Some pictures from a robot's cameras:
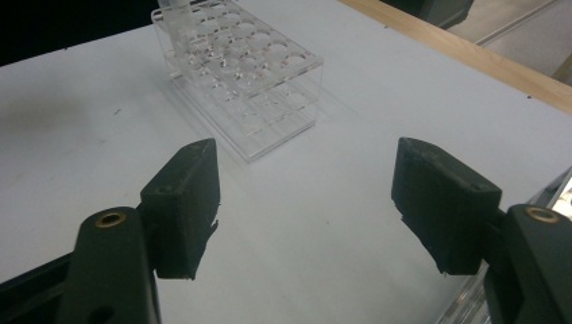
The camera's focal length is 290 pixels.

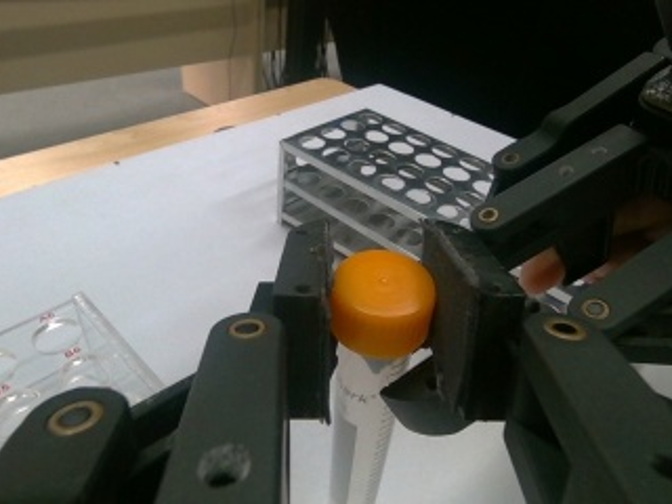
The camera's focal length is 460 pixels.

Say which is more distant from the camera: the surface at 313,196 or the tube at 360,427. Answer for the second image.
the surface at 313,196
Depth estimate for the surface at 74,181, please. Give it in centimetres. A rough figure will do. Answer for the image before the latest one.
24 centimeters
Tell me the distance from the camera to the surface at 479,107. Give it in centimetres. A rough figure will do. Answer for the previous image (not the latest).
31 centimeters
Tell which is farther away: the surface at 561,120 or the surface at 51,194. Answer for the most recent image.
the surface at 51,194
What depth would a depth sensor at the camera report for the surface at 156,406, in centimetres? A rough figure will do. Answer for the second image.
7 centimeters
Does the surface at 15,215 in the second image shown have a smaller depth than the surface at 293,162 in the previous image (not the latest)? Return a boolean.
false
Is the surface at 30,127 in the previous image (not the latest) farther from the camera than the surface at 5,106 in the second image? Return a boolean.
false
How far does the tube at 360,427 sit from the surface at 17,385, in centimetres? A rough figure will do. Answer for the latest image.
13 centimeters
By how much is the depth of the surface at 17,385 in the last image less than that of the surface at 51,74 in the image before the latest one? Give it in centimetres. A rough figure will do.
17 centimeters
